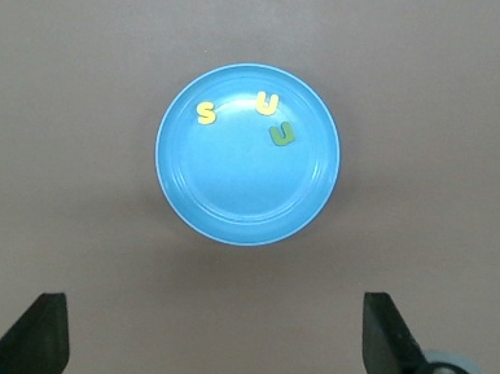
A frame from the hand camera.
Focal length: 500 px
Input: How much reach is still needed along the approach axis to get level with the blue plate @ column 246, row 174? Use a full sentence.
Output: The blue plate lies ahead of the gripper tips, along the gripper axis, by 39.3cm.
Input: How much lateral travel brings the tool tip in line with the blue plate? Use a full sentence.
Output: The off-center distance of the blue plate from the gripper centerline is 0.7cm to the right.
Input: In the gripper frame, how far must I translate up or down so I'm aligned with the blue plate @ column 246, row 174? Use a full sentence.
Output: The TCP, moving up or down in the gripper frame to center on the blue plate @ column 246, row 174, needs to go 3.9cm down.
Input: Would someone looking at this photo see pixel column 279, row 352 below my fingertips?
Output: Yes.
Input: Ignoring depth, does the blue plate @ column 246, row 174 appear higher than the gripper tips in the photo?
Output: Yes.
